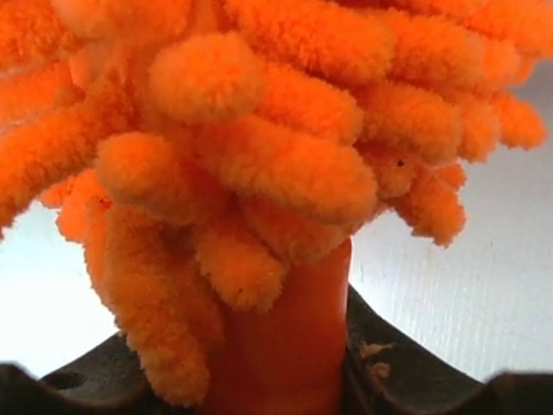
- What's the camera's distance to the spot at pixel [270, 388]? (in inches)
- 3.7 inches
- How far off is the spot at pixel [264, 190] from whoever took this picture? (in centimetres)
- 7.2 centimetres
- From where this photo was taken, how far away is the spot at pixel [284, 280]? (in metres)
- 0.088 metres
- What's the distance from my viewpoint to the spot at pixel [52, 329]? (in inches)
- 11.5 inches
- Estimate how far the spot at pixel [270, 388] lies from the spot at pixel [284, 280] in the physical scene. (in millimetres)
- 18 millimetres
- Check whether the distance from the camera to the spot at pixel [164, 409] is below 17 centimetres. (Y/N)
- Y
